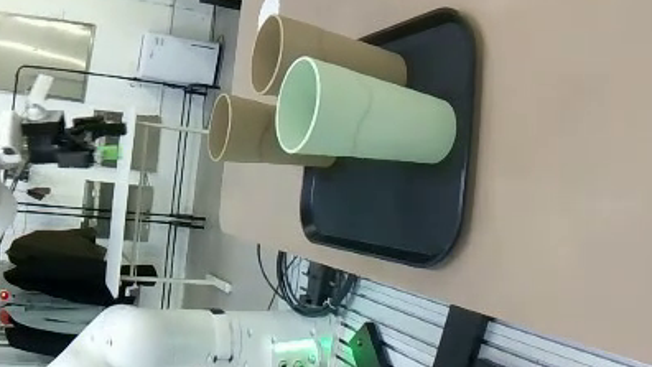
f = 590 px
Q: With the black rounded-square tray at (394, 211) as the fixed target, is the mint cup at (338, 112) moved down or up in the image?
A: Down
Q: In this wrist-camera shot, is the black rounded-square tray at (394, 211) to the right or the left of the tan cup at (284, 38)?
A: Right
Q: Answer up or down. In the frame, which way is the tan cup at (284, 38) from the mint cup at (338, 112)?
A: Up
